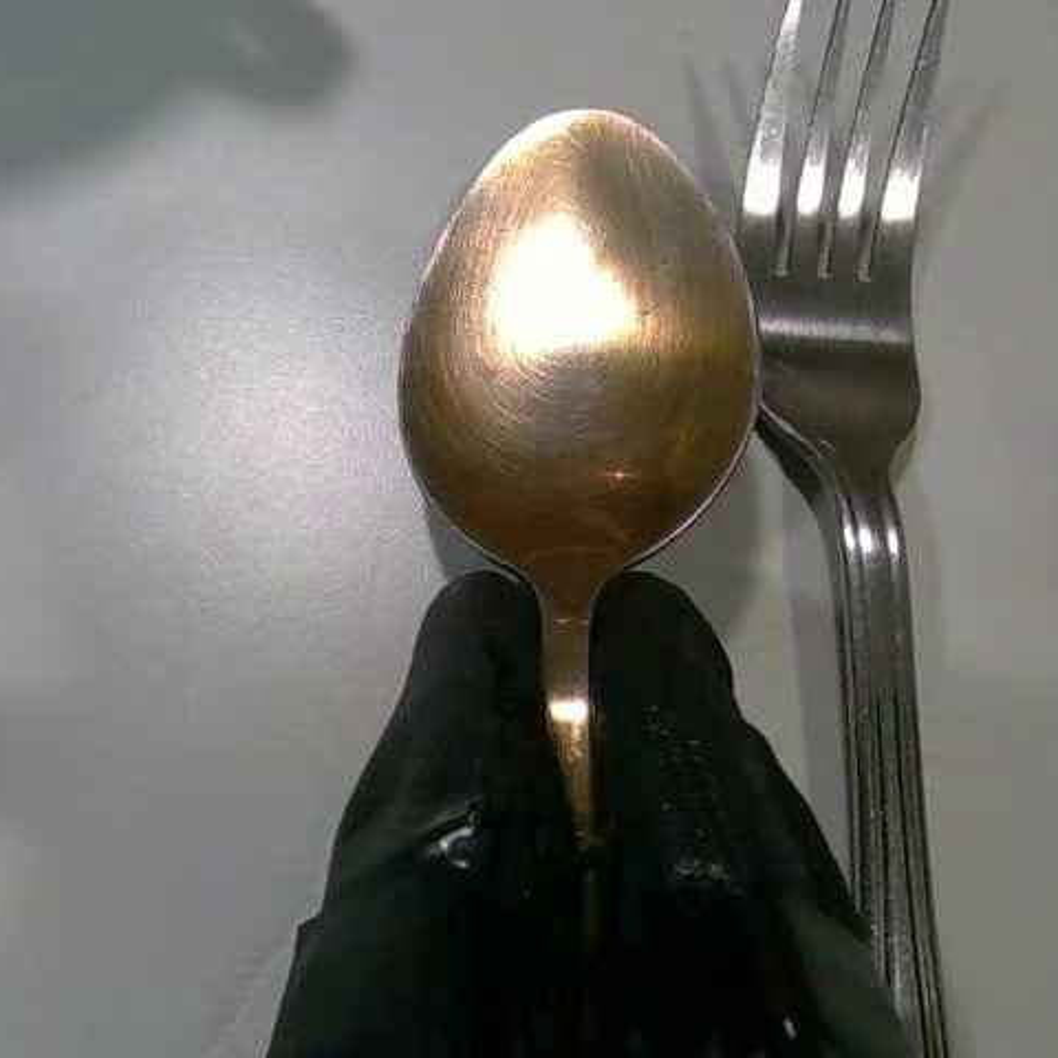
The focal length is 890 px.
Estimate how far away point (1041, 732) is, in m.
0.105
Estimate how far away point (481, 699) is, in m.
0.073
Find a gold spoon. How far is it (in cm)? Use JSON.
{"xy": [576, 351], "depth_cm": 10.3}
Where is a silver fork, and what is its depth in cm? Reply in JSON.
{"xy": [858, 419], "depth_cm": 11.5}
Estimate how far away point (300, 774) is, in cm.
10.5
